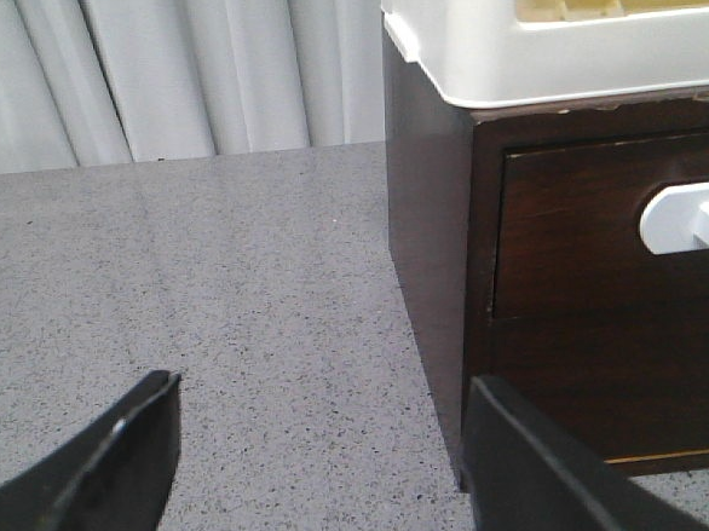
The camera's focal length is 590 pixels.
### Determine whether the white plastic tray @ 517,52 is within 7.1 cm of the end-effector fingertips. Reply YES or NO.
NO

